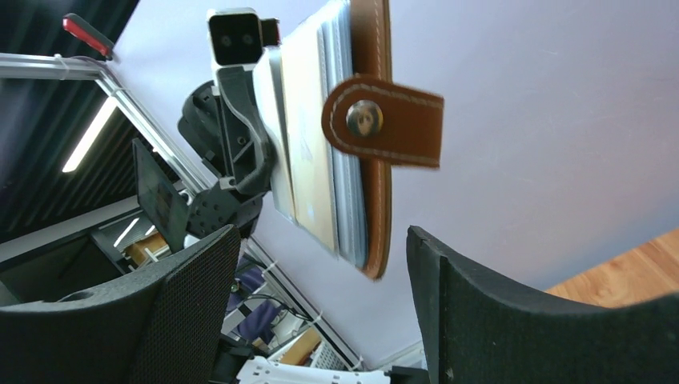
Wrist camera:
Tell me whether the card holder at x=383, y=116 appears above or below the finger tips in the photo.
In the photo, the card holder at x=383, y=116 is above the finger tips.
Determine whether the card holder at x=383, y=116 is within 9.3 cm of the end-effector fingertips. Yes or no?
Yes
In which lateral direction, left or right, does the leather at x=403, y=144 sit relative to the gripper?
It's right for the leather at x=403, y=144.
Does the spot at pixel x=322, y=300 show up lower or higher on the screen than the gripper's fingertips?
In the image, the spot at pixel x=322, y=300 appears lower than the gripper's fingertips.
